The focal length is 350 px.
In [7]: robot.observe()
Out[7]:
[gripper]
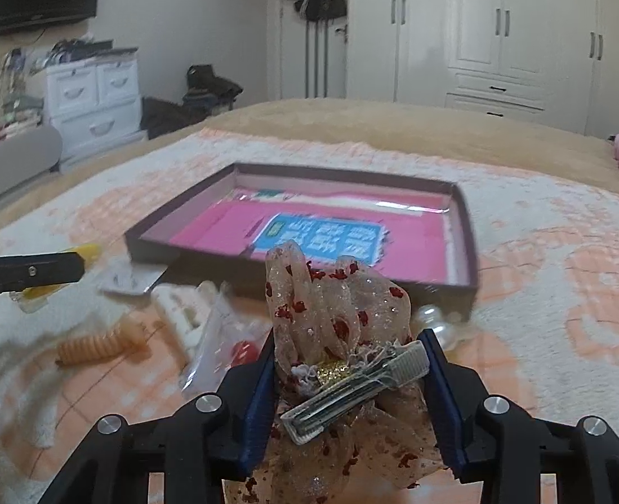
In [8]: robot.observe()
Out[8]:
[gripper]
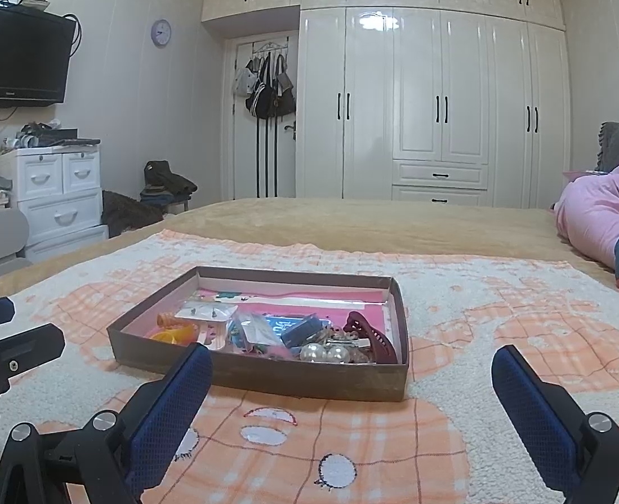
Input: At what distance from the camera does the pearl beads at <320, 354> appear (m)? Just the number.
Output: 0.29
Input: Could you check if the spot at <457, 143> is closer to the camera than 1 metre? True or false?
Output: False
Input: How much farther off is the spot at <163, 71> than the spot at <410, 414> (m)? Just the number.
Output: 2.13
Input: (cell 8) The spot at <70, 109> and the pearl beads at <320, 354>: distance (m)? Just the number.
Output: 2.15
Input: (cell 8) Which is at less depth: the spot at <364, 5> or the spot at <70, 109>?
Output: spot at <70, 109>
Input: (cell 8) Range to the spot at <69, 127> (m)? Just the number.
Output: 1.60
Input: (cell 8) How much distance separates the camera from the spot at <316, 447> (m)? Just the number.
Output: 0.22
